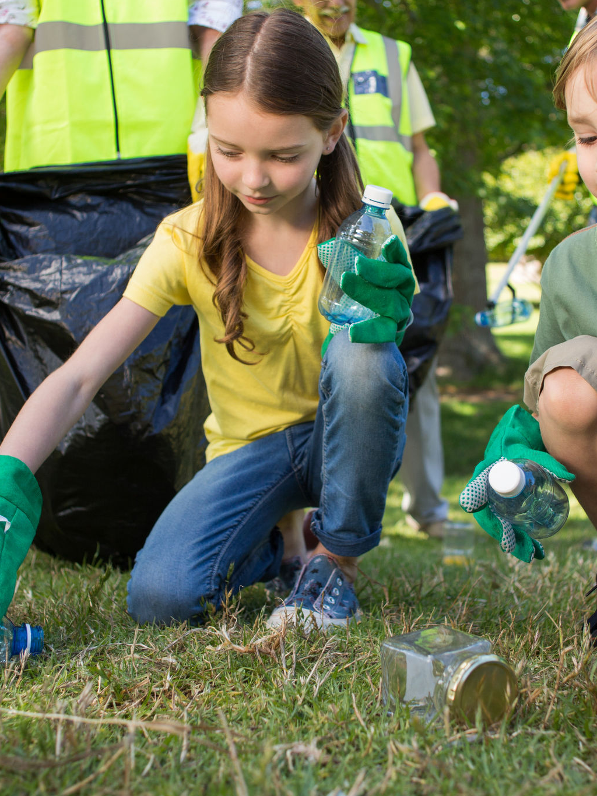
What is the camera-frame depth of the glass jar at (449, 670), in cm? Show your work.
Edges: (379, 653), (518, 691)
Physical span across the line of sight ≈ 21.2 cm
Span in pixels = sqrt((518 - 379)^2 + (691 - 653)^2) = 144 px
Focal length ≈ 1040 px
Depth = focal length * physical span / span in pixels = 1040 * 21.2 / 144 = 153.1 cm
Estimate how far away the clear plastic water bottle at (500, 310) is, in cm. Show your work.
Edges: (475, 320), (532, 306)
Physical span across the line of sight ≈ 22.9 cm
Span in pixels = sqrt((532 - 475)^2 + (320 - 306)^2) = 59 px
Depth = focal length * physical span / span in pixels = 1040 * 22.9 / 59 = 403.7 cm
